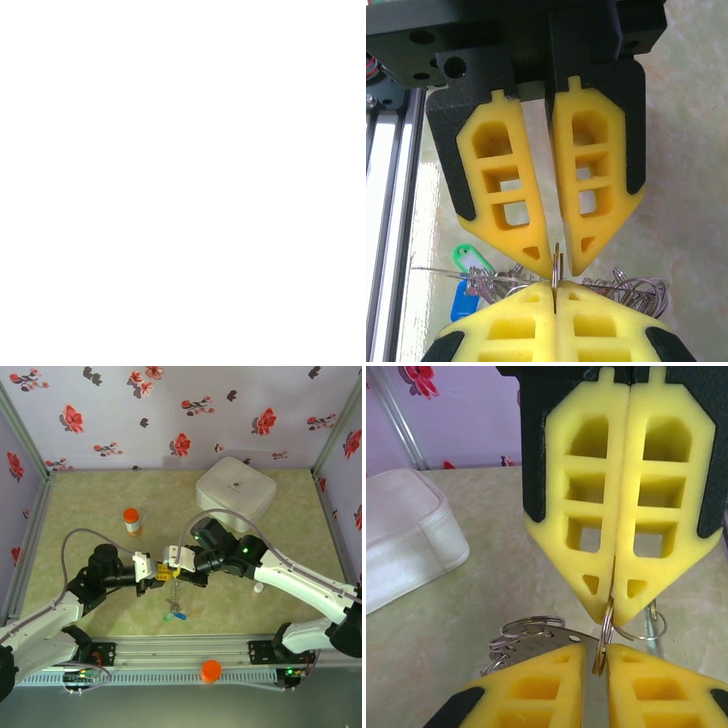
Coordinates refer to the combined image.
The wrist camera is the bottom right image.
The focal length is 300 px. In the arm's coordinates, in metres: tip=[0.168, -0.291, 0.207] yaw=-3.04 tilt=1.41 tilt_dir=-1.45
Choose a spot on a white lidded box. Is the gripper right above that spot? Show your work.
White lidded box: pixel (395, 540)
Where the gripper would land: (594, 639)
Gap right in the image ≈ -0.268 m
Gap up in the image ≈ 0.232 m
Image right, in the arm's axes = (cos(yaw), sin(yaw)) = (cos(-3.04), sin(-3.04)) = (-0.995, -0.101)
Image up, in the arm's axes = (-sin(yaw), cos(yaw)) = (0.101, -0.995)
Move = gap right × image right + gap up × image up = -0.268 × (-0.995, -0.101) + 0.232 × (0.101, -0.995) = (0.290, -0.204) m
Target = tip + move = (0.168, -0.291) + (0.290, -0.204) = (0.458, -0.495) m
Length of the move = √(0.290² + (-0.204)²) = 0.355 m
Lined up (within 0.02 m)? 0.355 ≥ 0.02, so no
